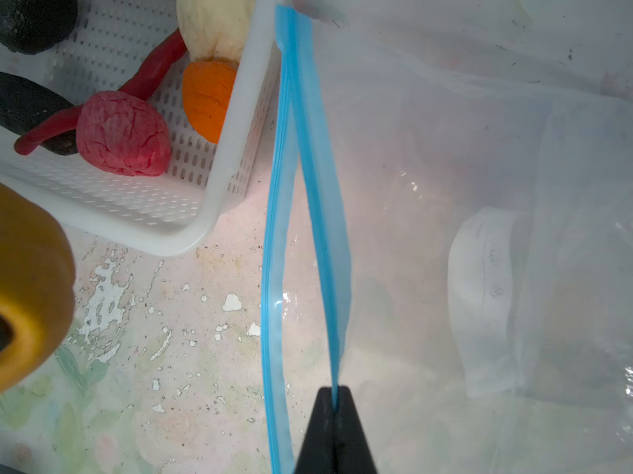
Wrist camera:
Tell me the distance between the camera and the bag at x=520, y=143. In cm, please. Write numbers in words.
twenty-three centimetres
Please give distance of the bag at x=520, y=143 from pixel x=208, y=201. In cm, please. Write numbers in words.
twenty-six centimetres
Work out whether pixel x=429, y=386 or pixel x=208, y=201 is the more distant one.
pixel x=429, y=386
